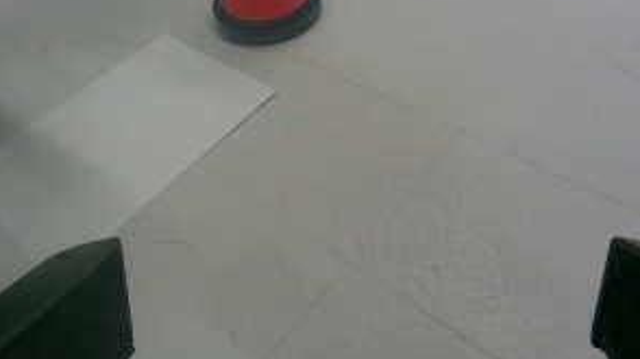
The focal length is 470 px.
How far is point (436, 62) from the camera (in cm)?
26.4
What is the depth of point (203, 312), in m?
0.20
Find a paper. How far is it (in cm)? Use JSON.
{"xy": [62, 183], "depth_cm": 24.5}
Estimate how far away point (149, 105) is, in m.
0.27
